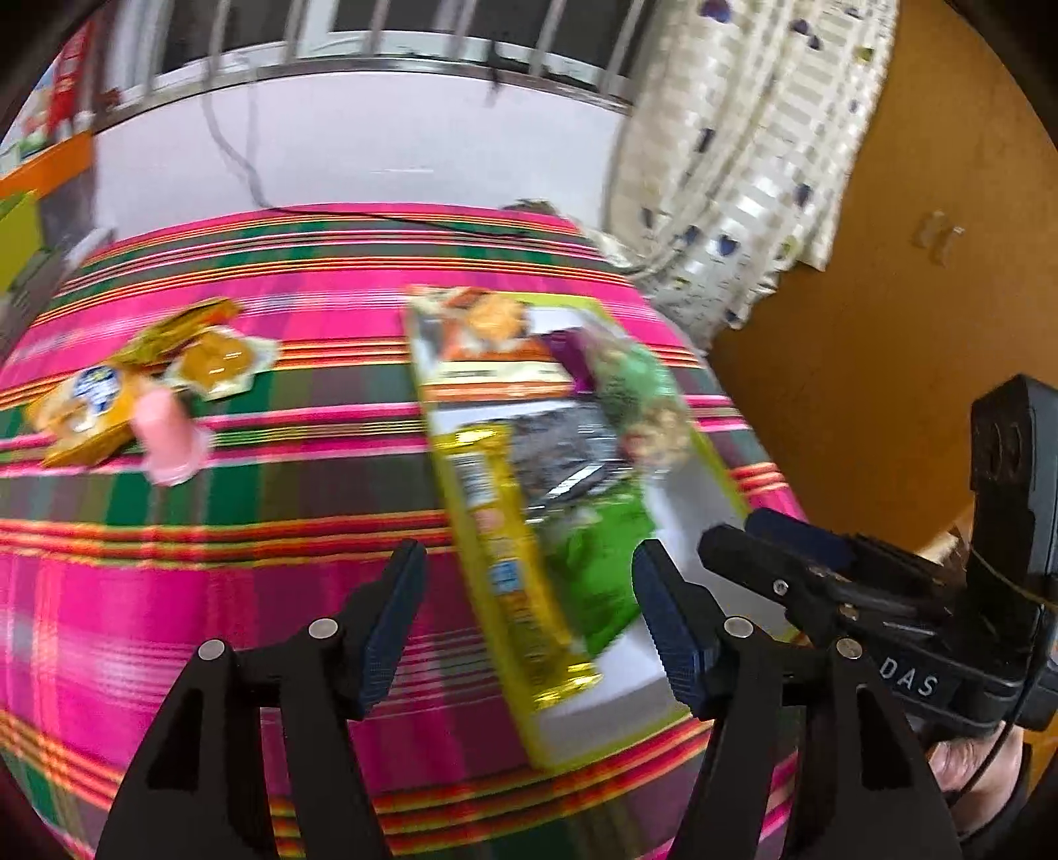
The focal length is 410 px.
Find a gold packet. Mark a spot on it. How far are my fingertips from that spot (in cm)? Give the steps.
Where the fingertips would meet: pixel (525, 550), depth: about 13.1 cm
Gold packet: pixel (541, 658), depth: about 14.3 cm
Ahead = object depth - fingertip depth = 14.3 - 13.1 = 1.2 cm
Right of the fingertips: about 0.6 cm
Down from the fingertips: about 4.9 cm
Straight-line distance = sqrt(ahead^2 + right^2 + down^2) = sqrt(1.2^2 + 0.6^2 + 4.9^2) = 5.1 cm
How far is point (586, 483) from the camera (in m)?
0.199
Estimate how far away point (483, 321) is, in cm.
21.8
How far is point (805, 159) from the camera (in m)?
0.519
